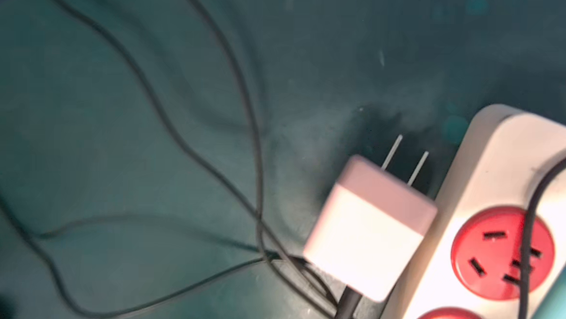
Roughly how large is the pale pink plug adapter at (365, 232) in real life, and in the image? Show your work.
Real span ≈ 4.4 cm
Opposite edges: (337, 278), (398, 179)
Apparent span = sqrt((398 - 337)^2 + (278 - 179)^2) = 116 px
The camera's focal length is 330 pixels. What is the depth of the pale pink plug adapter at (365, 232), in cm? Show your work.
Distance = focal length * real span / apparent span = 330 * 4.4 / 116 = 12.5 cm
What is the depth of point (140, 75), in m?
0.158
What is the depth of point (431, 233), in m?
0.145
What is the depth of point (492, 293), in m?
0.132
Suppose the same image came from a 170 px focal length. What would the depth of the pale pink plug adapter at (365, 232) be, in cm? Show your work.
Distance = focal length * real span / apparent span = 170 * 4.4 / 116 = 6.4 cm
